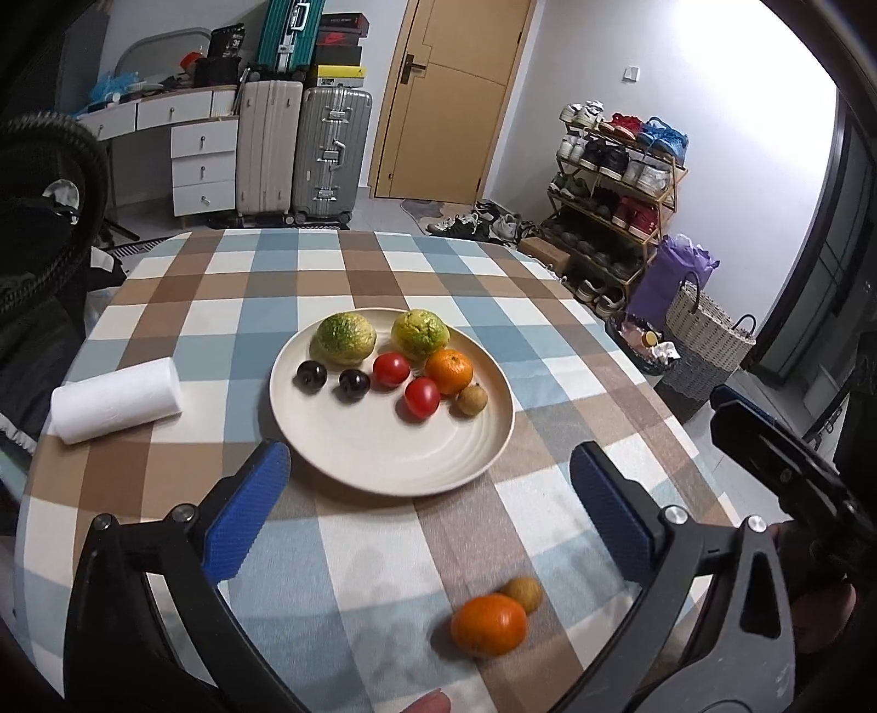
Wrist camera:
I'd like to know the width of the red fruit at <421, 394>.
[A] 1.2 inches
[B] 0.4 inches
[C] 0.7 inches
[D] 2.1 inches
A
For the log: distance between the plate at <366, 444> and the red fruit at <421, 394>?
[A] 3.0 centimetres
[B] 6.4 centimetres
B
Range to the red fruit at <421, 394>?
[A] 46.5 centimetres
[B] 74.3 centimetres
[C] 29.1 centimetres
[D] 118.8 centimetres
C
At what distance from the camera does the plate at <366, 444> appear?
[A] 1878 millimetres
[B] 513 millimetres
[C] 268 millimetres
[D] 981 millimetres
C
